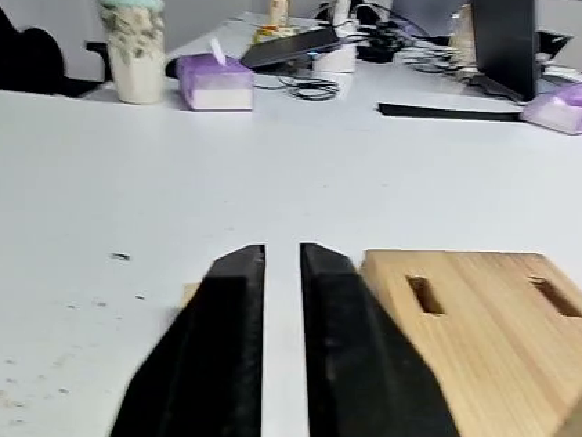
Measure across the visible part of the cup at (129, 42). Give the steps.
Physical size ~ 7.4 cm
Edge pixels: (108, 42), (163, 42)
Apparent size = 163 - 108 = 55 px
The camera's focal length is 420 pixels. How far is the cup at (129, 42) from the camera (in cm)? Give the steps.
Distance = focal length * physical size / apparent size = 420 * 7.4 / 55 = 56.5 cm
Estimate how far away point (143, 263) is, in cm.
29.8
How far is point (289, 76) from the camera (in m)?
0.89
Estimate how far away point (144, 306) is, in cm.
26.1
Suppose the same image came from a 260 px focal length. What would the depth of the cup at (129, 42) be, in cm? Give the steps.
Distance = focal length * physical size / apparent size = 260 * 7.4 / 55 = 35.0 cm
